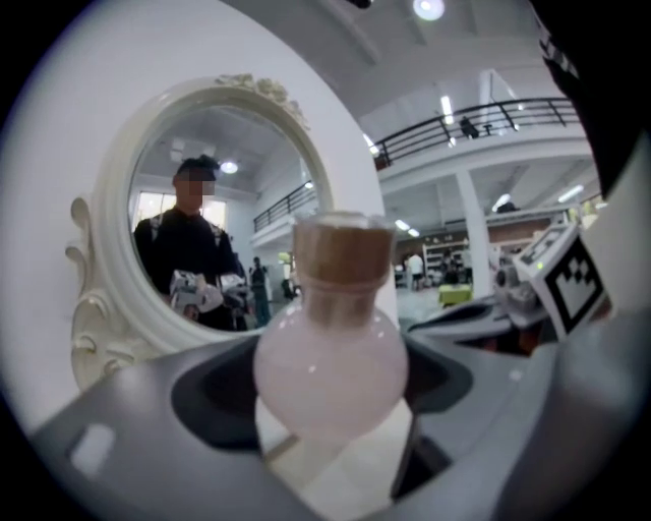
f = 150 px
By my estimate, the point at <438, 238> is 16.0 feet from the camera.
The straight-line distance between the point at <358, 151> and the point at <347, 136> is 0.4 feet.
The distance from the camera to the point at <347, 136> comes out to 2.1 feet.
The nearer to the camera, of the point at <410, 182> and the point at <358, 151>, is the point at <358, 151>.
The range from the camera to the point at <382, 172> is 8.1 feet.
